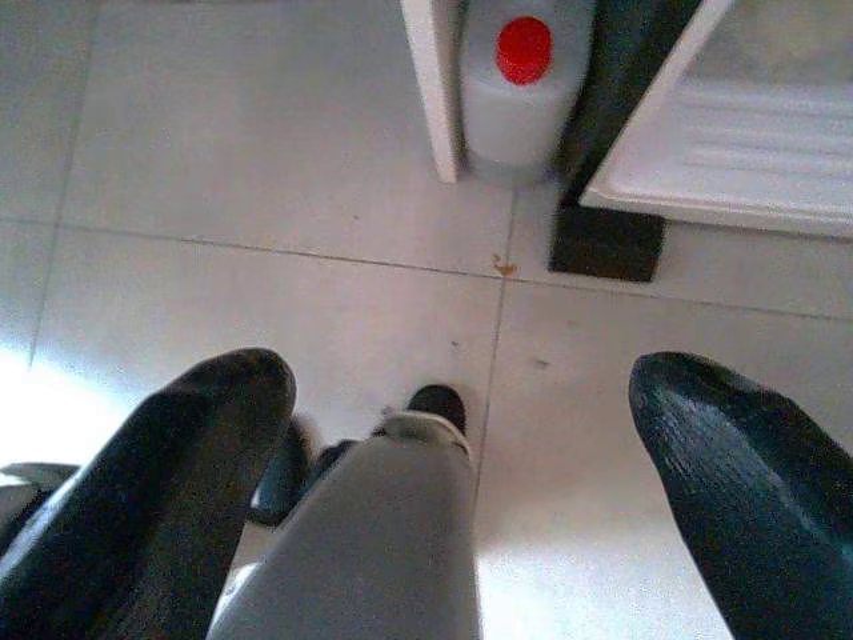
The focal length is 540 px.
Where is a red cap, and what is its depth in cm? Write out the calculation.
Pixel: (524, 79)
Endpoints: (496, 51), (552, 51)
Apparent size = 552 − 496 = 56 px
Real size ≈ 4.1 cm
Distance = focal length × real size / apparent size = 540 × 4.1 / 56 = 39.5 cm
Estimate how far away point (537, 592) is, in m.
0.587
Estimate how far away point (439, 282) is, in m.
0.626
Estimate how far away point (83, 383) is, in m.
0.659
